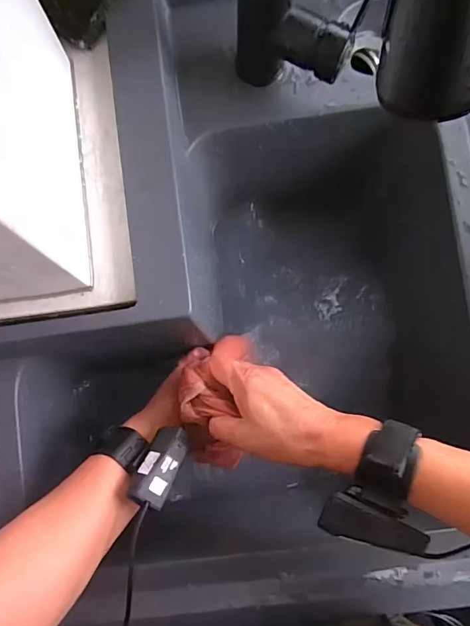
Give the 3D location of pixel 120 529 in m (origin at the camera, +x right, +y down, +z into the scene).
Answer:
(-0.098, 0.185, 0.362)

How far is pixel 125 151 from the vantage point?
15.84 inches

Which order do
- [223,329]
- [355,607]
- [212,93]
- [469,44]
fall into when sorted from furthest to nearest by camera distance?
1. [223,329]
2. [212,93]
3. [355,607]
4. [469,44]

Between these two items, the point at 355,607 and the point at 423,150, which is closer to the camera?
the point at 355,607

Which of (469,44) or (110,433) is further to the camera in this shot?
(110,433)

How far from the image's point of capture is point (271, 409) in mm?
339

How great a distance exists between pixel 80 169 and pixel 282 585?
408mm

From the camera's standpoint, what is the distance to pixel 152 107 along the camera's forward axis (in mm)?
406

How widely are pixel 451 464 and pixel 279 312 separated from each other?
31.4cm

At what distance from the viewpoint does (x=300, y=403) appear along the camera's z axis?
34.4cm

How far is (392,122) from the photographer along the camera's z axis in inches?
20.47

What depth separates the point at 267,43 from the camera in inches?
16.71

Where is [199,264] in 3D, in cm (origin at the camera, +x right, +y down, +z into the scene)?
(-4.4, -5.6, 56.0)

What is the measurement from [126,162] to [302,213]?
0.279 meters

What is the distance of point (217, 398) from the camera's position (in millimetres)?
377

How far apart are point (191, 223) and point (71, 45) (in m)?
0.199

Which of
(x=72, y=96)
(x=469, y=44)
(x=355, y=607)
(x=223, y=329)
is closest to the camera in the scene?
(x=469, y=44)

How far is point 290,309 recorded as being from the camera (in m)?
0.567

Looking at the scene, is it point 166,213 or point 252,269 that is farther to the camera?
point 252,269

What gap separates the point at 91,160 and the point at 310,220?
30.0 cm

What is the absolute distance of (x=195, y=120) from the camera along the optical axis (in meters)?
0.470

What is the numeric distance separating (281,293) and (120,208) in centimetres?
24.4

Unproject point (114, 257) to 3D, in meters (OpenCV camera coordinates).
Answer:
(-0.106, -0.046, 0.399)
